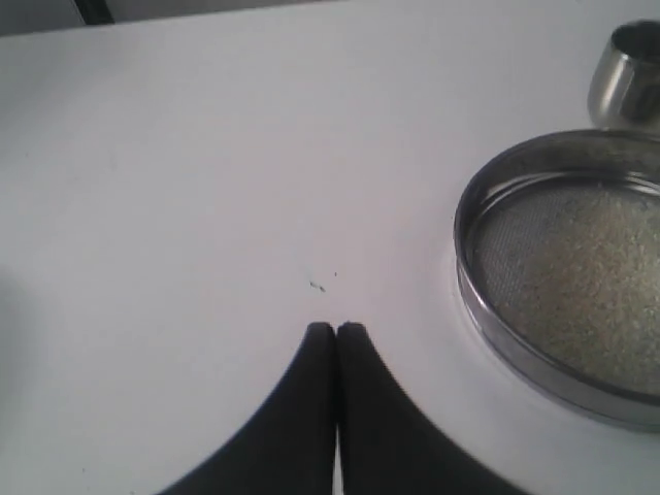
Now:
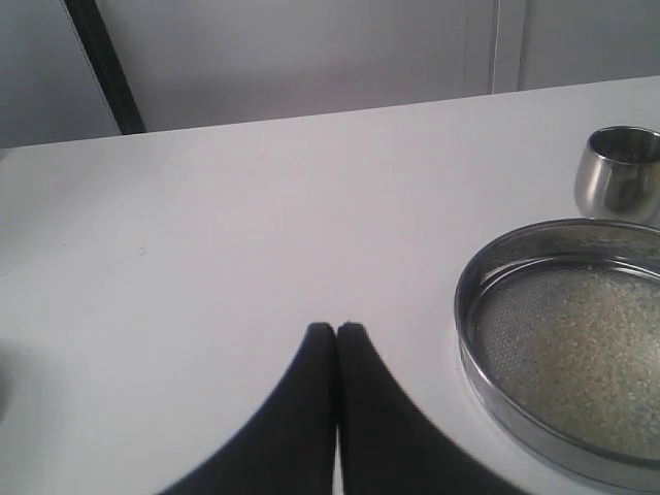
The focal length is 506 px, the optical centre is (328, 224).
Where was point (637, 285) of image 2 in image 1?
[649, 204]
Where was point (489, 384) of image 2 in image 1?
[488, 311]
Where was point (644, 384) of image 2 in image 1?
[650, 311]
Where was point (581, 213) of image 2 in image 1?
[593, 123]
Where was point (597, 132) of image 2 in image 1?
[622, 27]
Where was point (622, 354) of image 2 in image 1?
[628, 279]
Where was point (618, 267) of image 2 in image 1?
[630, 184]
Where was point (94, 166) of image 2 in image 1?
[53, 64]
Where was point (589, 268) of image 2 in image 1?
[599, 185]
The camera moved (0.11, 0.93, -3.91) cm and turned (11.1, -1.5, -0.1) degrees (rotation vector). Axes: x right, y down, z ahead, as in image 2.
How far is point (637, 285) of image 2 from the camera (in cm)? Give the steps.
Match in image 1: (649, 204)
Lens distortion: small
With the camera's turn undone = (649, 204) rotated by (-11.1, 1.5, 0.1) degrees = (672, 304)
Disparity in x = 672 - 637 = 35 px
Pixels from centre = 672 - 328 = 344 px
Depth = (focal length * move right - pixels from centre * move ahead) / disparity = (506 * 0.11 - 344 * (-3.91)) / 35 = (55.66 - (-1345.04)) / 35 = 1400.7 / 35 = 40.0 cm
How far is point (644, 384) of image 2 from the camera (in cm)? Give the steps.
Match in image 1: (650, 311)
Lens distortion: small
With the camera's turn undone = (650, 311) rotated by (-11.1, 1.5, 0.1) degrees = (687, 420)
Disparity in x = 687 - 644 = 43 px
Pixels from centre = 687 - 328 = 359 px
Depth = (focal length * move right - pixels from centre * move ahead) / disparity = (506 * 0.11 - 359 * (-3.91)) / 43 = (55.66 - (-1403.69)) / 43 = 1459.35 / 43 = 33.9 cm
